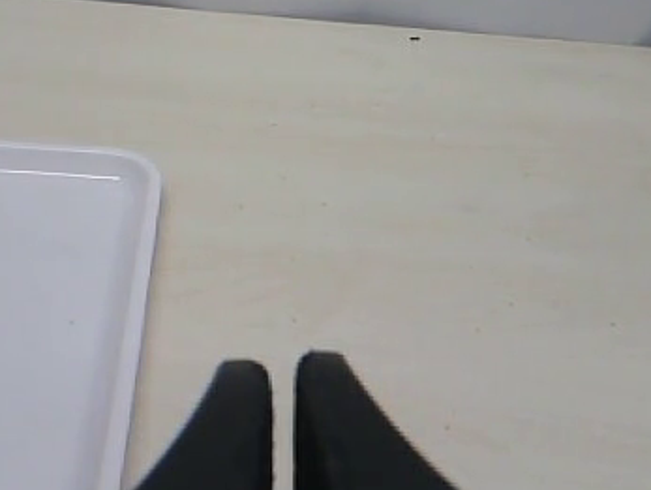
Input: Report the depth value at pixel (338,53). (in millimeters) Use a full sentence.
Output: Looking through the camera, pixel (338,53) is about 637 mm away.
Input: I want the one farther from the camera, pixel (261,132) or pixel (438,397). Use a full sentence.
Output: Given pixel (261,132) and pixel (438,397), the farther one from the lens is pixel (261,132).
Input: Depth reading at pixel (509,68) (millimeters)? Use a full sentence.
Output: In this image, the depth of pixel (509,68) is roughly 644 mm.
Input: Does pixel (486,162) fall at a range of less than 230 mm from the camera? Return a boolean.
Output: False
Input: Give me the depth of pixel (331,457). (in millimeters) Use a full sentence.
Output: The distance from the camera to pixel (331,457) is 89 mm.
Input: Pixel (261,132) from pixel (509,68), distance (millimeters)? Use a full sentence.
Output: The Euclidean distance from pixel (261,132) to pixel (509,68) measures 201 mm.
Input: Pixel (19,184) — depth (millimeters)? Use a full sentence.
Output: The camera is separated from pixel (19,184) by 468 mm.
